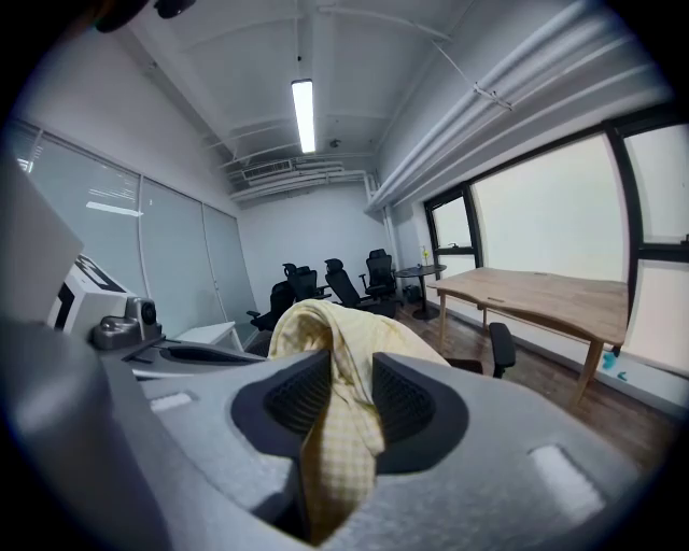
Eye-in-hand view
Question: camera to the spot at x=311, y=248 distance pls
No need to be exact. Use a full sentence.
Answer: The spot at x=311, y=248 is at a depth of 12 feet.

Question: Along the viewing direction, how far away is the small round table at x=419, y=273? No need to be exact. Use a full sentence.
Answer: From the viewpoint of this photo, the small round table at x=419, y=273 is 8 feet away.

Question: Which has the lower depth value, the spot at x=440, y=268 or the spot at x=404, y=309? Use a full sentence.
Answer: The spot at x=440, y=268 and the spot at x=404, y=309 differ in depth, and the closer of them is the spot at x=440, y=268.

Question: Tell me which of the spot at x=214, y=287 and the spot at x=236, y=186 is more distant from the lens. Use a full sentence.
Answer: Comparing how far the spot at x=214, y=287 and the spot at x=236, y=186 are from the camera, the farther is the spot at x=236, y=186.

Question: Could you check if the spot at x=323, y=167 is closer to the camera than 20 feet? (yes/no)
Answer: Yes.

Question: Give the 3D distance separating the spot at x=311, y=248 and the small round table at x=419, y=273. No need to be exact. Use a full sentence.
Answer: In the real scene, the spot at x=311, y=248 and the small round table at x=419, y=273 are separated by 8 feet, point to point.

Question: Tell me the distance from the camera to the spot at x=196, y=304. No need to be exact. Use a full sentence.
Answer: The scene depth at the spot at x=196, y=304 is 6 feet.

